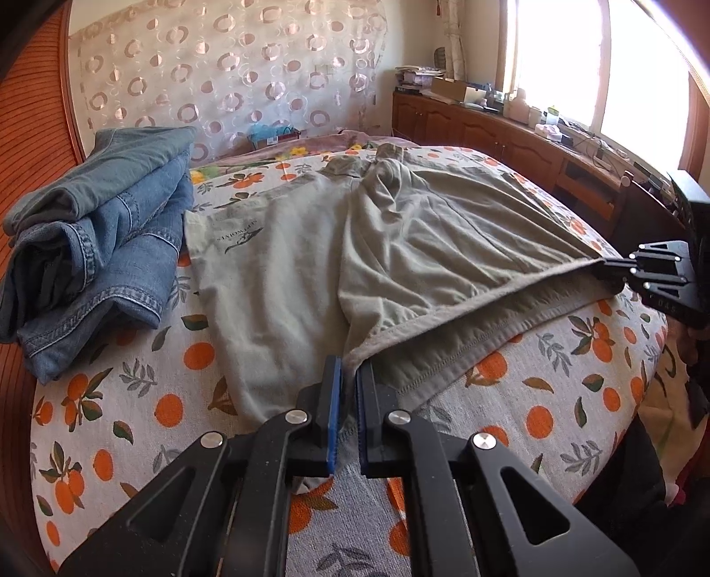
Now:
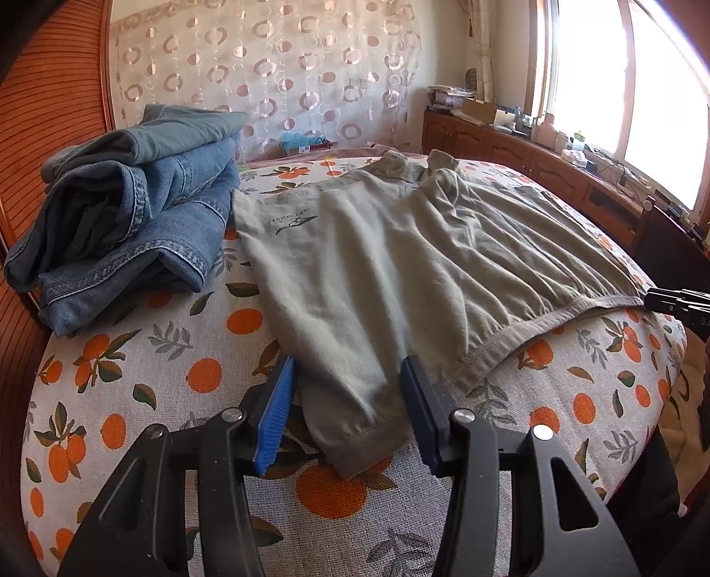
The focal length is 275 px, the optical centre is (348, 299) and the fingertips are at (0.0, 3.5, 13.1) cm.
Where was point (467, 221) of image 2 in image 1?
[404, 214]
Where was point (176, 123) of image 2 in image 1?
[118, 160]
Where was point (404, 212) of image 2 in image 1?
[346, 213]
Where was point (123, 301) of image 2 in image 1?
[94, 341]
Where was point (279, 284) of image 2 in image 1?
[225, 313]
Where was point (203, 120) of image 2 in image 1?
[146, 148]
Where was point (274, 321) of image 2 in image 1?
[221, 356]
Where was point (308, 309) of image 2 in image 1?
[251, 337]
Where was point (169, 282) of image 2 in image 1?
[130, 321]
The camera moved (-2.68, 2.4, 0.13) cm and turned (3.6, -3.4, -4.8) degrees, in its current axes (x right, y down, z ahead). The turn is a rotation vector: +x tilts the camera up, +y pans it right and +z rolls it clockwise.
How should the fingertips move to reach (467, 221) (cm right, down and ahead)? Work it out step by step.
Match in image 1: (404, 214)
Lens distortion: too large to triangulate
Estimated depth ≈ 22.0 cm
Right of the camera ≈ 10.6 cm
Down from the camera ≈ -6.9 cm
Offset = (right, down, depth) - fingertips = (10.6, -6.9, 22.0) - (0.0, 3.5, 13.1) = (10.6, -10.4, 8.9) cm
Is that point where the fingertips would close? no
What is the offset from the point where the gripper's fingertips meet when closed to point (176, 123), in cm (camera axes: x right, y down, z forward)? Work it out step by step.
Match in image 1: (118, 160)
Lens distortion: large, but it has little effect on this depth
Corrected for the turn = (118, 160) rotated by (-3.6, 3.4, 4.8) degrees = (161, 170)
Parallax in y = 170 - 123 = 47 px
Pixels from centre = 170 - 299 = -129 px
Depth = (focal length * move down - pixels from centre * move ahead) / parallax = (275 * 2.4 - (-129) * 0.13) / 47 = (660 - (-16.77)) / 47 = 676.77 / 47 = 14.4 cm
Right of the camera ≈ -12.9 cm
Down from the camera ≈ -13.2 cm
Offset = (right, down, depth) - fingertips = (-12.9, -13.2, 14.4) - (0.0, 3.5, 13.1) = (-12.9, -16.7, 1.3) cm
Is that point where the fingertips would close? no
